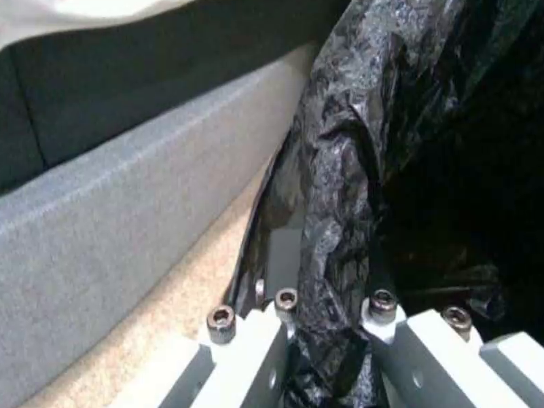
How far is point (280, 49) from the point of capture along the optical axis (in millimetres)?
678

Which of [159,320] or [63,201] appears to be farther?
[159,320]

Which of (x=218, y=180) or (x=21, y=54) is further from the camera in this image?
(x=218, y=180)

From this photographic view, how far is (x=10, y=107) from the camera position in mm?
311

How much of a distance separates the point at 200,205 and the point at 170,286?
11.0cm

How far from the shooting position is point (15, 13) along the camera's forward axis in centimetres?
26.9

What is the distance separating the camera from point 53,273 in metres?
0.368

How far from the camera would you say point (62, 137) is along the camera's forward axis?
35.9 centimetres

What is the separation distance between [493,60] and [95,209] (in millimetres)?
393

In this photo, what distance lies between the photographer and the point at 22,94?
0.315 m

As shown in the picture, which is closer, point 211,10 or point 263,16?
point 211,10

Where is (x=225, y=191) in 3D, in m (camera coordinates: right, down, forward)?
(-0.085, -0.018, 0.620)

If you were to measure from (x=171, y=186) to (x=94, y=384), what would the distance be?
0.212 metres

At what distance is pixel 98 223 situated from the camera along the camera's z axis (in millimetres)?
398

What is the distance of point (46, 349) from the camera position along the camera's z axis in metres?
0.384

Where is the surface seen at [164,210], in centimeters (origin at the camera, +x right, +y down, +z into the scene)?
(-15.4, 0.7, 48.5)

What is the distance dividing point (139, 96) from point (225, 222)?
0.816 ft
